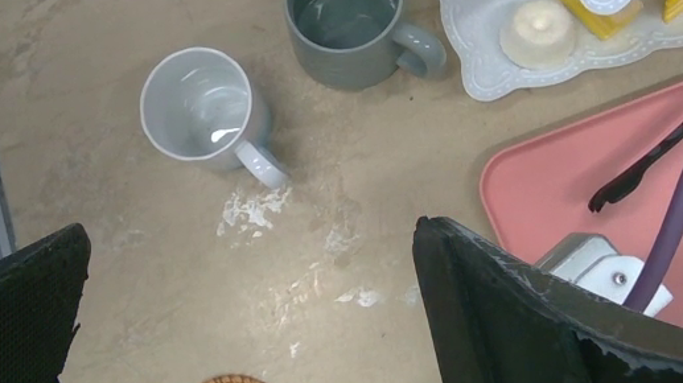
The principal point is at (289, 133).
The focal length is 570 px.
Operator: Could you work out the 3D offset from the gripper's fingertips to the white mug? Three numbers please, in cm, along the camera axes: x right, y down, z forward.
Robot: (-6.8, -4.2, 36.1)
